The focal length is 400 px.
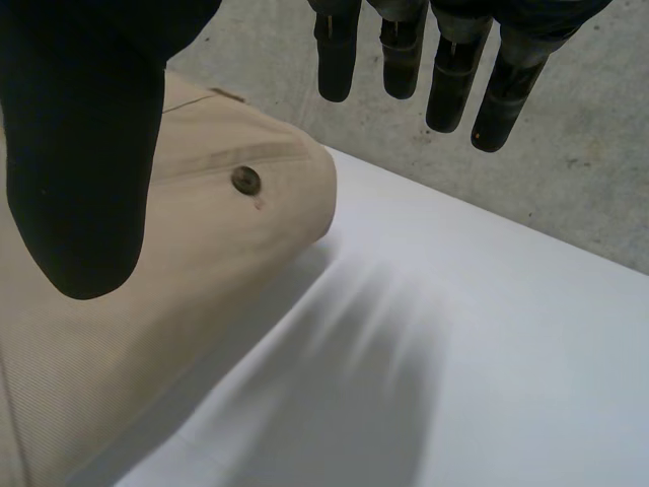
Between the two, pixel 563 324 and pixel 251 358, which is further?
pixel 563 324

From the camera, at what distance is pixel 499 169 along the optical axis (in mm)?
586

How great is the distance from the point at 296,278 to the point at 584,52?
0.46 m

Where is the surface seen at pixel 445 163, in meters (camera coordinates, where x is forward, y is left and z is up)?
(0.614, -0.192, 0.117)

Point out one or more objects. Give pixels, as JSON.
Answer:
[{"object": "small dark button", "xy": [243, 181]}]

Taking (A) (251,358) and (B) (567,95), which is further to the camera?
(B) (567,95)

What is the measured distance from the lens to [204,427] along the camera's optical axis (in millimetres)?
269

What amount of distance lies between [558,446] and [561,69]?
1.489 feet

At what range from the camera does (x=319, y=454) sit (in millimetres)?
273

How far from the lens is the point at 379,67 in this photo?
605 mm

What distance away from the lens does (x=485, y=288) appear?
449 millimetres

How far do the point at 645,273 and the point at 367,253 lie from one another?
0.41m

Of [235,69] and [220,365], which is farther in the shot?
[235,69]

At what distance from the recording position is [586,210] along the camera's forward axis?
1.828 feet

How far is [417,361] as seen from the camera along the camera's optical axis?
351 millimetres

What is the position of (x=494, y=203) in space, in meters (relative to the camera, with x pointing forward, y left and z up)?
(0.603, -0.262, 0.056)

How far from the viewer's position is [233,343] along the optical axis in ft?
1.07

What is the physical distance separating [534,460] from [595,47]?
48.7 centimetres
